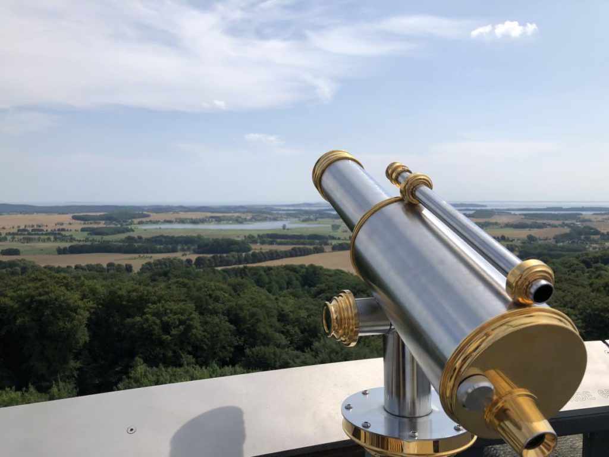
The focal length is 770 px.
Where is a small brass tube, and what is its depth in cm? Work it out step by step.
Position in the image: (353, 318)
Edge pixels: (322, 315), (390, 322)
Size in the image = √((390 − 322)² + (322 − 315)²) = 68 px
Actual size ≈ 9.8 cm
Distance from the camera = focal length × actual size / size in the image = 770 × 9.8 / 68 = 111.0 cm
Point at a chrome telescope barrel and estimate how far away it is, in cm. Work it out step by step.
Position in the image: (493, 251)
Edge pixels: (388, 166), (549, 297)
Size in the image = √((549 − 388)² + (297 − 166)²) = 208 px
Actual size ≈ 24.7 cm
Distance from the camera = focal length × actual size / size in the image = 770 × 24.7 / 208 = 91.4 cm
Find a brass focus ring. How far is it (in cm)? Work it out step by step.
Position in the image: (486, 343)
Edge pixels: (439, 384), (551, 307)
Size in the image = √((551 − 439)² + (384 − 307)²) = 136 px
Actual size ≈ 13.7 cm
Distance from the camera = focal length × actual size / size in the image = 770 × 13.7 / 136 = 77.6 cm
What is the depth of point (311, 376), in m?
1.430
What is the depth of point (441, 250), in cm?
94.0
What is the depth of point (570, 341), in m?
0.796
